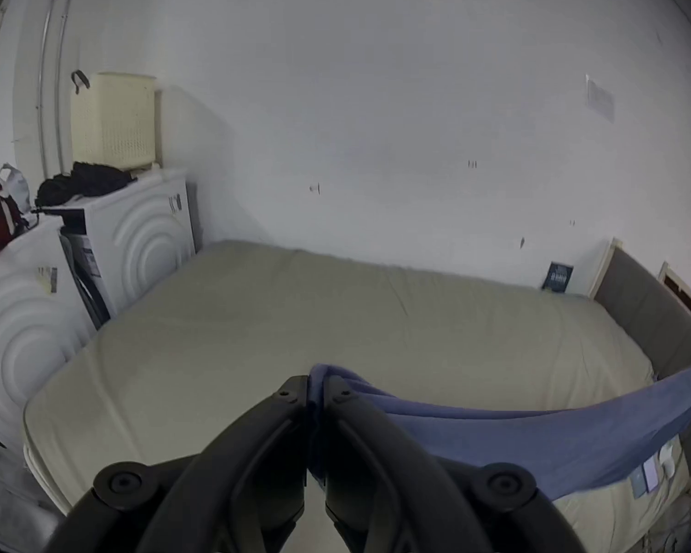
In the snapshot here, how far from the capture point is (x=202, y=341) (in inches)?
23.90

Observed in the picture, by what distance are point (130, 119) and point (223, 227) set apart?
0.735 meters

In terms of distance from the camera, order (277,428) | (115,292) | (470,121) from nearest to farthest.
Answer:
(277,428), (115,292), (470,121)

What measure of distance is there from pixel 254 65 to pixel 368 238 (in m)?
0.934

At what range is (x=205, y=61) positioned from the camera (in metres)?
0.813

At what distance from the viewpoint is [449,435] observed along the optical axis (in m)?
0.126

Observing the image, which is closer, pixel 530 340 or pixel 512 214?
pixel 530 340

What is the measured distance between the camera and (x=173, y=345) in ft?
1.872

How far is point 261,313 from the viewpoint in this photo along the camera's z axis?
0.741m

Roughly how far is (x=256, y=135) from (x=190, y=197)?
1.686 ft

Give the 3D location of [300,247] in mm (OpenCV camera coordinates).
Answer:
(-214, -137, 1239)

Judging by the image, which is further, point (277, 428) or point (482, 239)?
point (482, 239)

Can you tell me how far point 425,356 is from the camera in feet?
2.187

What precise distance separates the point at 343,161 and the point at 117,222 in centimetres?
90.6

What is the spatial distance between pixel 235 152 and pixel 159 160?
0.512 m

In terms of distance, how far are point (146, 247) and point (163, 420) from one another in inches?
28.55

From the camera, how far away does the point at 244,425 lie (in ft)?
0.225

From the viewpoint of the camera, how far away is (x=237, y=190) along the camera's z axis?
1.132 meters

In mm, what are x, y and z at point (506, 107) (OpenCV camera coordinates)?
(682, -670, 796)

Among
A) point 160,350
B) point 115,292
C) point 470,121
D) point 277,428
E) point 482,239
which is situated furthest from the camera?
point 482,239

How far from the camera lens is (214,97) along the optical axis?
2.982ft

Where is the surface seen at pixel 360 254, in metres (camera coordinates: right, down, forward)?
(0.069, -0.100, 1.209)

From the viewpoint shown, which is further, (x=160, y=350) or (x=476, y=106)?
(x=476, y=106)
